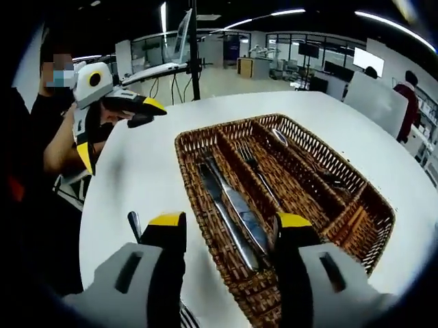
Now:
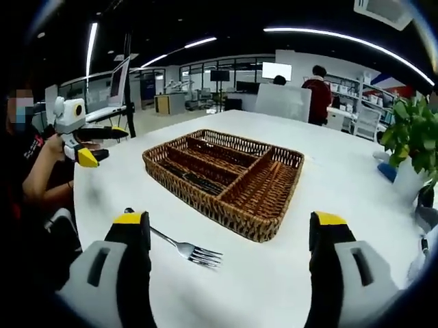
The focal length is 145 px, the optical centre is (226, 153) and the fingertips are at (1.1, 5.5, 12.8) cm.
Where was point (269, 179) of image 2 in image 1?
[341, 240]
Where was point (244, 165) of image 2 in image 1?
[321, 201]
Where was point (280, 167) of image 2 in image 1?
[361, 220]
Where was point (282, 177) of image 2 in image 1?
[356, 240]
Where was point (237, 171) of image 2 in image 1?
[305, 210]
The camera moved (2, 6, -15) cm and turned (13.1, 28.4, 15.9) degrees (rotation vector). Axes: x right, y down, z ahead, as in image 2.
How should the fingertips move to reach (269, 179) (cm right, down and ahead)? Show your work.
Match in image 1: (341, 240)
Lens distortion: too large to triangulate
Depth ≈ 31.7 cm
Right of the camera ≈ 10.0 cm
Down from the camera ≈ 6.0 cm
Offset = (right, down, depth) - fingertips = (10.0, 6.0, 31.7) - (1.1, 5.5, 12.8) = (8.9, 0.5, 18.9) cm
If I closed now, would that point be between the fingertips? no
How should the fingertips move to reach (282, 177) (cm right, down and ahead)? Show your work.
Match in image 1: (356, 240)
Lens distortion: too large to triangulate
Depth ≈ 32.6 cm
Right of the camera ≈ 13.4 cm
Down from the camera ≈ 5.8 cm
Offset = (right, down, depth) - fingertips = (13.4, 5.8, 32.6) - (1.1, 5.5, 12.8) = (12.3, 0.3, 19.8) cm
If I closed now, would that point be between the fingertips? no
